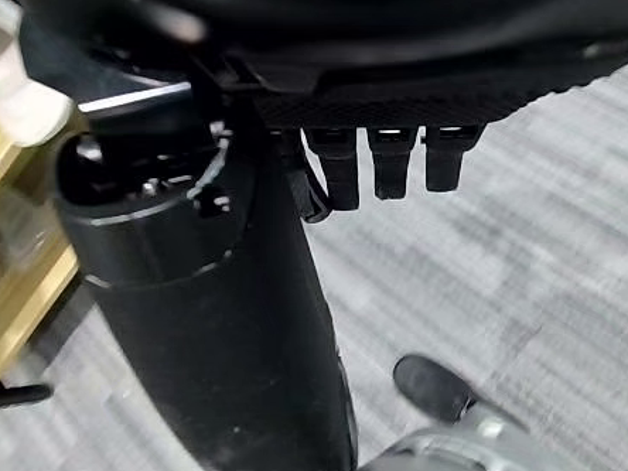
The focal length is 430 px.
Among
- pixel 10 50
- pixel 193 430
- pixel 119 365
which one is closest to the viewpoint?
pixel 193 430

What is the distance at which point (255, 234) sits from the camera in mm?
64

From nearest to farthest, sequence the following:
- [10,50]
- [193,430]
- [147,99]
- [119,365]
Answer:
[147,99] < [193,430] < [10,50] < [119,365]

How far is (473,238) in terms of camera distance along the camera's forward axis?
59.9 cm

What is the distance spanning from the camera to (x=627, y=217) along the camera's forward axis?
535mm

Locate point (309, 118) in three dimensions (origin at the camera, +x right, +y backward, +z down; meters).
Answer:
(-0.001, -0.067, -0.018)

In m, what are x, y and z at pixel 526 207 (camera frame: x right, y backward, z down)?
(0.302, -0.583, -0.041)

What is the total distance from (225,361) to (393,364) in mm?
563

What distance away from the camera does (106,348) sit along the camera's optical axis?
0.778 m

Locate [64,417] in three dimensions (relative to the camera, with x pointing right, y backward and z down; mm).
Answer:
(-428, -779, 315)

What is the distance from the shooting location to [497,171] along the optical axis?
608 millimetres

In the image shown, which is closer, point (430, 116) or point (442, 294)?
point (430, 116)

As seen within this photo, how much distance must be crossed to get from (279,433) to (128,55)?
7.0cm

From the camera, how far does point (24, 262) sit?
75.1 centimetres

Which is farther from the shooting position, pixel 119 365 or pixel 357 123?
pixel 119 365

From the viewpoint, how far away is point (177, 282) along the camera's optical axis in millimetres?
63

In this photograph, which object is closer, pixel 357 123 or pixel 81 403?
pixel 357 123

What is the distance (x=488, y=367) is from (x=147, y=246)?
579 millimetres

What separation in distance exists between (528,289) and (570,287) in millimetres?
52

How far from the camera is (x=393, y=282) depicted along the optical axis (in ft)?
2.052

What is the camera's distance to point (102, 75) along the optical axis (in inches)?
2.29

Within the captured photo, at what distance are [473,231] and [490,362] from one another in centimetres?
18.3

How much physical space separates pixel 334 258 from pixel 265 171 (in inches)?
23.90
